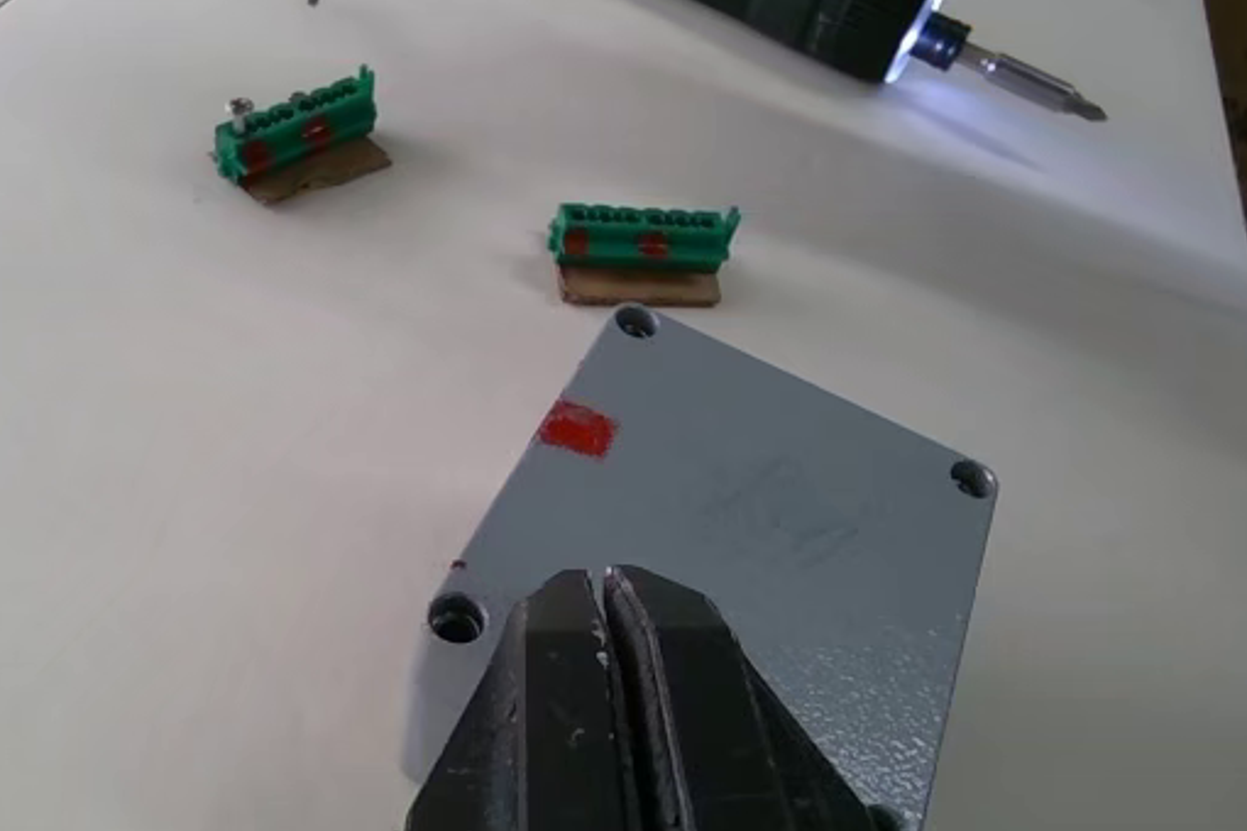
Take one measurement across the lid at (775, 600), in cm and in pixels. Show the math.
Real span ≈ 7.3 cm
Opposite edges: (472, 534), (962, 641)
Apparent span = √((962 − 472)² + (641 − 534)²) = 502 px
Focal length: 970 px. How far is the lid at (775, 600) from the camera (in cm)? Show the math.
Depth = focal length × real span / apparent span = 970 × 7.3 / 502 = 14.1 cm
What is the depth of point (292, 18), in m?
0.30
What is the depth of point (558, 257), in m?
0.25
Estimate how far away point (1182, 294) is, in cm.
29.9
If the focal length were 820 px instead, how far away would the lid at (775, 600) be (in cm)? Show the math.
Depth = focal length × real span / apparent span = 820 × 7.3 / 502 = 11.9 cm
